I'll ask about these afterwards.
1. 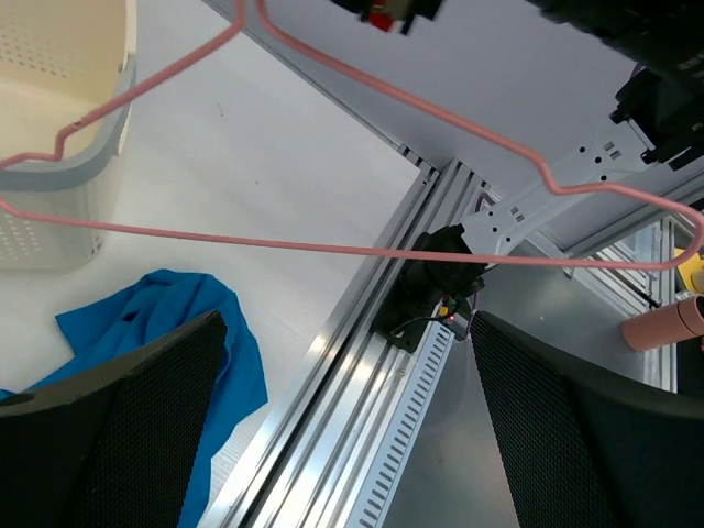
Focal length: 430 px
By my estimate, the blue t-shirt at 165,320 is 15 in from the camera.
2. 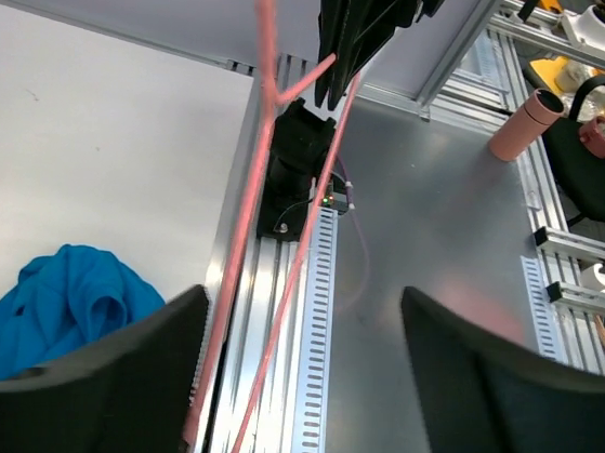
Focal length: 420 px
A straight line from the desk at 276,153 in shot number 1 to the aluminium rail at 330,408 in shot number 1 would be 15 in long.
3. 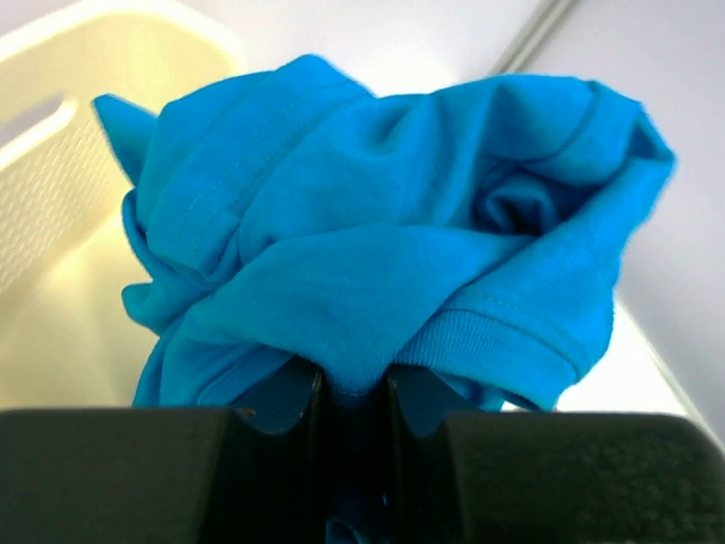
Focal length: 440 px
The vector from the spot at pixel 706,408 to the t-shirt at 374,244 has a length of 28 in.
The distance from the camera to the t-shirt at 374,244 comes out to 4 in.
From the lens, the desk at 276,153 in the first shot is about 25 in away.
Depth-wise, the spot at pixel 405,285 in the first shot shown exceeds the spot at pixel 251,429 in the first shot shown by 6 in.
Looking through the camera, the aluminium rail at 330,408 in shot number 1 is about 20 in away.
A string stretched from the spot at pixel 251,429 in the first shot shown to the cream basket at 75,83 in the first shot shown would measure 18 in.
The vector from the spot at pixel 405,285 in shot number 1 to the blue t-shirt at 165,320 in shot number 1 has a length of 13 in.
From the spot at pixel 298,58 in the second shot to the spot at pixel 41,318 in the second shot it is 25 in.
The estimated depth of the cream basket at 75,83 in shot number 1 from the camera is 20 in.
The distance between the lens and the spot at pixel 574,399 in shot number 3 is 20 in.
